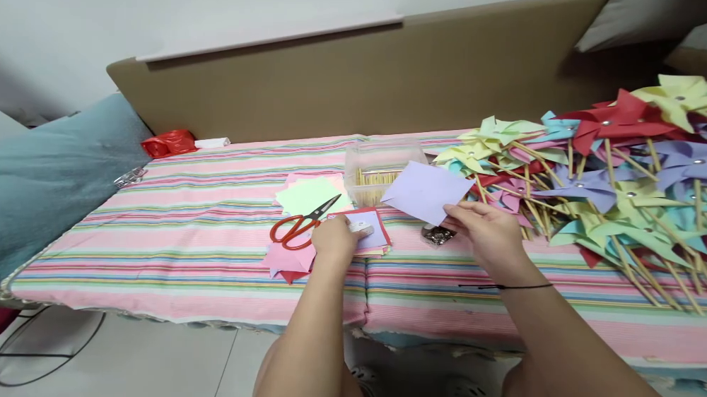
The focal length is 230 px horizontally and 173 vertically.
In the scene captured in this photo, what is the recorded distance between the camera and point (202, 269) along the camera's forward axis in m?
0.403

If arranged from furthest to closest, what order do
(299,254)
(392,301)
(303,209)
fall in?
(303,209) > (299,254) > (392,301)

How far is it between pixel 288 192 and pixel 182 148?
1.852 ft

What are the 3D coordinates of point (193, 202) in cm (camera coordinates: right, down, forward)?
(-43.6, 1.6, 55.7)

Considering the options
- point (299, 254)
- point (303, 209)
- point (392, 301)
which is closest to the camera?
point (392, 301)

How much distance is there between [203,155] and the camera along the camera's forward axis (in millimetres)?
761

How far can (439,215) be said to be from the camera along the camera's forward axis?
33.4cm

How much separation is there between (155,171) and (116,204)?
188 mm

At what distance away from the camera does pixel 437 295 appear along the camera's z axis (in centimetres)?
37.2

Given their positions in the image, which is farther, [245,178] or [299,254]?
[245,178]

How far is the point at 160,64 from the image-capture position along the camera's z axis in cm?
60.5

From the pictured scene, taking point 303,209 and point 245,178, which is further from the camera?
point 245,178

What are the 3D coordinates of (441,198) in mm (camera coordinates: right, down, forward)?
(120, 0, 335)

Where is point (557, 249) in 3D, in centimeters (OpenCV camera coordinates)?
(33.8, 11.4, 44.0)

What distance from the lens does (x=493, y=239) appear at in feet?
0.908

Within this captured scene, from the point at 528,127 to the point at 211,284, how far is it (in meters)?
0.678

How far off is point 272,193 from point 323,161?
0.671 ft

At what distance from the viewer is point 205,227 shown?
1.579ft

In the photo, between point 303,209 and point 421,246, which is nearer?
point 421,246

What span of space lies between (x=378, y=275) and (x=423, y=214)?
0.571 ft

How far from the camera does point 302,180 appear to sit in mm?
588

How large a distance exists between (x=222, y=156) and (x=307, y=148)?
32.0cm

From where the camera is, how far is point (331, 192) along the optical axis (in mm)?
550
